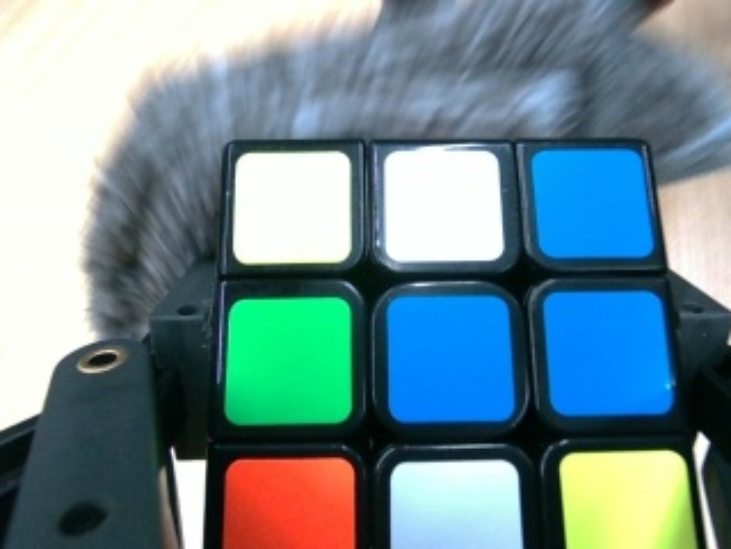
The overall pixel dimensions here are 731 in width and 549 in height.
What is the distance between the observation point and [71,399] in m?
0.064

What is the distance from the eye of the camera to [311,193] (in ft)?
0.254

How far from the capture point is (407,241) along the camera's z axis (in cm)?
7.5

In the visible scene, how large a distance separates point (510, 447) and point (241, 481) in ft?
0.123

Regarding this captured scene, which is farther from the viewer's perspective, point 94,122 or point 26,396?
point 94,122

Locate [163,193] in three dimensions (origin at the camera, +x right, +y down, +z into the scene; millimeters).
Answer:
(-42, -17, 106)

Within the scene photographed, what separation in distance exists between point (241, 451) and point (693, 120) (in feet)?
0.387

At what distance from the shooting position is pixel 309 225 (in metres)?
0.076

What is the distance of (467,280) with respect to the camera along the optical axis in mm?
74

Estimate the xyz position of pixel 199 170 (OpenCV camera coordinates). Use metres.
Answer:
(-0.034, -0.022, 0.104)

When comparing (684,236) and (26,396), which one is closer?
(684,236)

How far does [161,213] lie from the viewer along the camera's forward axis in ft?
0.326

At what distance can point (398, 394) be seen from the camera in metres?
0.070

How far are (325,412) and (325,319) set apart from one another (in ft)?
0.044

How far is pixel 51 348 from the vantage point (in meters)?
0.228

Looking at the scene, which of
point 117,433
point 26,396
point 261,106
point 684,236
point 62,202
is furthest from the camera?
point 62,202

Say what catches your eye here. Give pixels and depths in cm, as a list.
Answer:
- cube [446,344]: 7.1 cm
